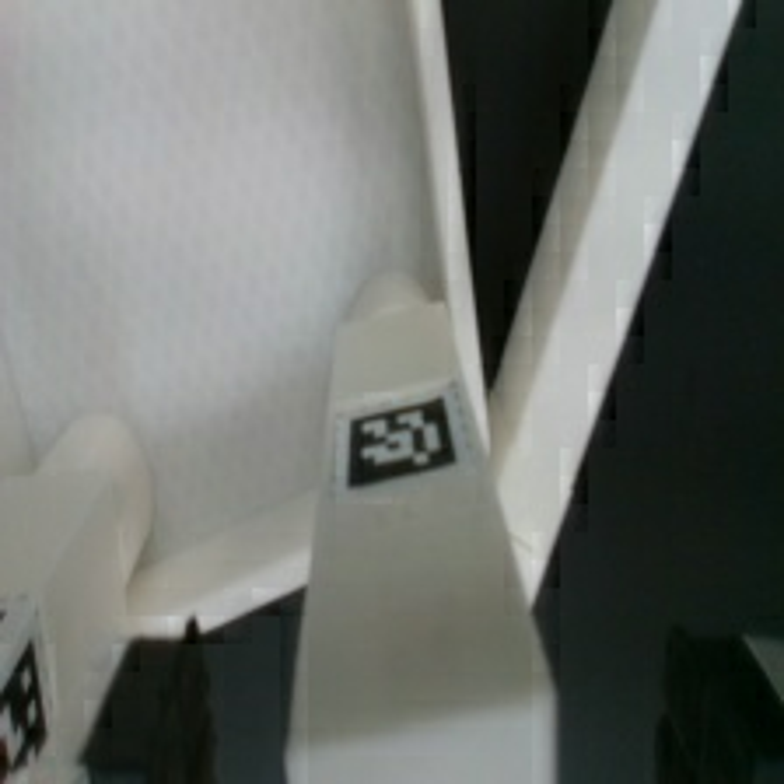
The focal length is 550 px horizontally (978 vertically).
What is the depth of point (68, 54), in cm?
16.6
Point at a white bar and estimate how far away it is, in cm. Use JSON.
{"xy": [652, 78], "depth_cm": 15.0}
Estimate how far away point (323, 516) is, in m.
0.097
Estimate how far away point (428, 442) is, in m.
0.106
